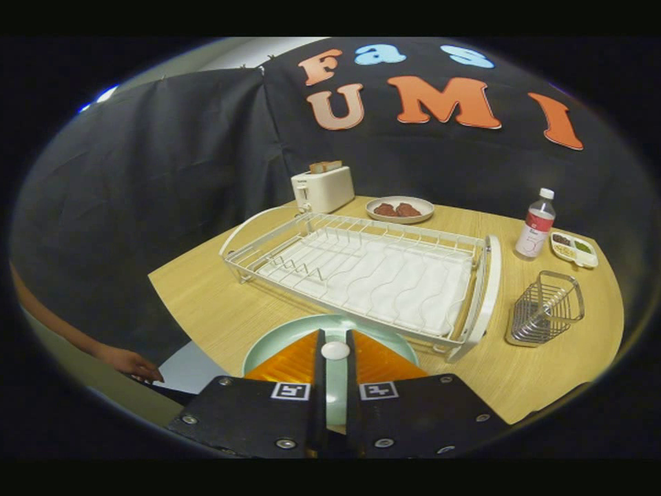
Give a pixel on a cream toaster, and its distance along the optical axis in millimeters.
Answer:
(323, 187), 599 millimeters

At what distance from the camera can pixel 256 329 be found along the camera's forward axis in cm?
27.7

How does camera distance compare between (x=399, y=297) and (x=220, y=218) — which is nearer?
(x=399, y=297)

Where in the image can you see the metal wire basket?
[544,308]

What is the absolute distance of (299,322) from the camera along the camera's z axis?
0.801 ft

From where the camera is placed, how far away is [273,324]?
28.5 centimetres

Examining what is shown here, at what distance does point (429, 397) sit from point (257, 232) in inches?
25.58

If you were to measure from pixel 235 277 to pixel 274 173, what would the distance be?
72.5 cm

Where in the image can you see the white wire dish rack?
(364, 275)

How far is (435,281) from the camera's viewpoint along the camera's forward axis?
0.312 metres

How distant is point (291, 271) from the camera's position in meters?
0.406

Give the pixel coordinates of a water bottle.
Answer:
(535,224)

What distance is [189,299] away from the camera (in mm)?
362

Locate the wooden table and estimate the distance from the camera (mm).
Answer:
(206, 303), 346 mm

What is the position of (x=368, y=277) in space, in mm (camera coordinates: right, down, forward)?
(69, 52, 360)

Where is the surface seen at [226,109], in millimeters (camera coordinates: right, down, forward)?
(-519, -722, 759)

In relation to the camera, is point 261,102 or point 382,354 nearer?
point 382,354

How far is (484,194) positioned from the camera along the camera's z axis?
1.670 feet

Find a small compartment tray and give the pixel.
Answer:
(574,249)

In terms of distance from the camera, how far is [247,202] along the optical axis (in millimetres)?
1026

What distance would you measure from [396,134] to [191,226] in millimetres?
1007

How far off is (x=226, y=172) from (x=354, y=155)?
0.646 m

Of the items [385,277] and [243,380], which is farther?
[385,277]
